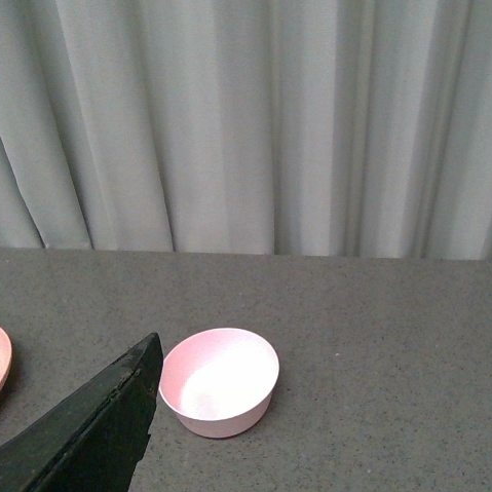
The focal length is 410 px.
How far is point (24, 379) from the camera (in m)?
0.464
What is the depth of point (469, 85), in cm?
58.7
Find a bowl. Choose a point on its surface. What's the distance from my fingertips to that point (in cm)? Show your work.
Where the fingertips would meet: at (320, 343), depth ≈ 10.0 cm
Bowl: at (218, 380), depth ≈ 46.0 cm
Ahead = object depth - fingertip depth = 46.0 - 10.0 = 36.0 cm
Right of the fingertips ≈ -8.7 cm
Down from the fingertips ≈ 12.3 cm
Distance = √(ahead² + right² + down²) = √(36.0² + (-8.7)² + 12.3²) = 39.0 cm
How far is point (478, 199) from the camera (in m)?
0.645
